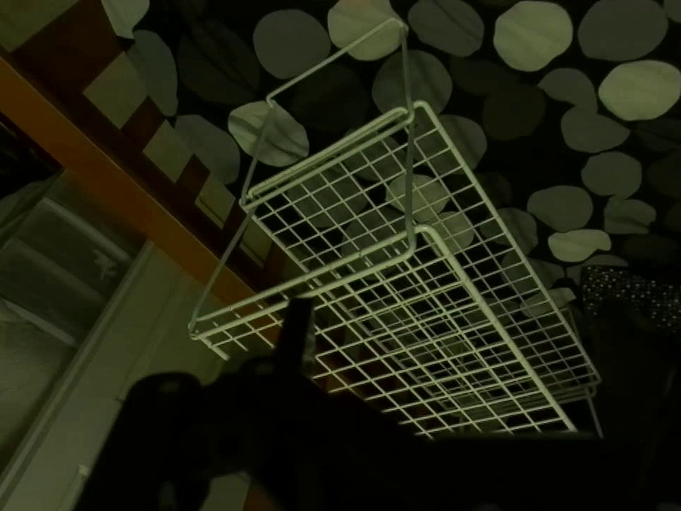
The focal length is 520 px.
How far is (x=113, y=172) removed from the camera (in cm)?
65.1

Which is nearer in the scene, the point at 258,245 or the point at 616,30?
the point at 616,30

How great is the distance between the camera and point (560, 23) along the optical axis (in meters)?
0.578

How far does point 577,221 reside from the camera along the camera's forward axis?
0.760 metres

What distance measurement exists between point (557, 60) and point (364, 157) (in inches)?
10.36

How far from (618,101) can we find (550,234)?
8.84 inches

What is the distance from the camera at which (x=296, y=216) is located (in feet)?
2.833

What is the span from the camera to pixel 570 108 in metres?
0.645

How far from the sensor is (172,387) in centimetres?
10.6

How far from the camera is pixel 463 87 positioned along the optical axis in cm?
64.8

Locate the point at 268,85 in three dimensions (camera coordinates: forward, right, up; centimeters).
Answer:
(69.6, -9.5, 22.6)

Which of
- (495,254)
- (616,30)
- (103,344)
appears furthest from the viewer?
(103,344)

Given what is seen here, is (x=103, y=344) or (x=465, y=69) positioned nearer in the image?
(x=465, y=69)

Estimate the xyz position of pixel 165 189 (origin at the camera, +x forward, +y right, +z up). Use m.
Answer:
(0.709, -0.236, 0.089)

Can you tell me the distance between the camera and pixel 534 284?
2.842ft

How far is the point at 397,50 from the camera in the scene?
628mm

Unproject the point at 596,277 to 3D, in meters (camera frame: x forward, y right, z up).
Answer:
(0.816, 0.406, -0.036)

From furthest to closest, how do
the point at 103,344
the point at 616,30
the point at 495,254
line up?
the point at 103,344 → the point at 495,254 → the point at 616,30

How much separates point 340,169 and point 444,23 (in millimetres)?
248

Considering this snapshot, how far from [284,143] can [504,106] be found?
0.305 m

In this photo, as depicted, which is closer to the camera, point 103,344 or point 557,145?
point 557,145

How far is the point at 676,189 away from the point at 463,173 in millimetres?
286

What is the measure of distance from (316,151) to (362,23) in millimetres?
197
